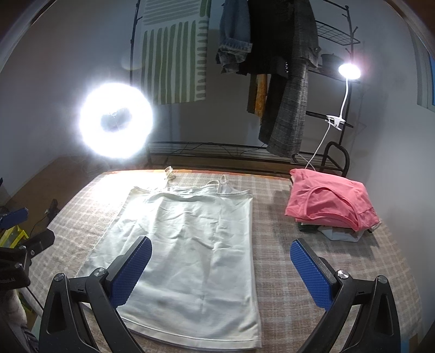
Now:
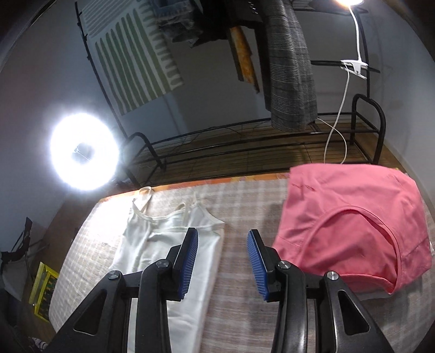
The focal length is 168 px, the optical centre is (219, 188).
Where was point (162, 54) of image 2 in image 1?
[200, 70]
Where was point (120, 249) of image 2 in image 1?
[152, 206]
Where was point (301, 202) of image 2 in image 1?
[302, 180]
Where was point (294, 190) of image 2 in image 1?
[298, 175]
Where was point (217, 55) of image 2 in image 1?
[228, 84]
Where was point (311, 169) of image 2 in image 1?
[305, 170]
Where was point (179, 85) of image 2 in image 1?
[202, 99]
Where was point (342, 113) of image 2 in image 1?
[316, 154]
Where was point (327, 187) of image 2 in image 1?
[313, 178]
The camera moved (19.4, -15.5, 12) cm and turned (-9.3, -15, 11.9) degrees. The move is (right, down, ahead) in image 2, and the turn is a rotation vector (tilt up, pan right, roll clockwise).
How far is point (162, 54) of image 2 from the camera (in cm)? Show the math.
Match in image 1: (200, 70)
Lens distortion: too large to triangulate
Estimated depth ≈ 55.3 cm
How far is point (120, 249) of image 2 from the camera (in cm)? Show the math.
Match in image 1: (152, 206)
Lens distortion: too large to triangulate
Estimated depth ≈ 35.3 cm
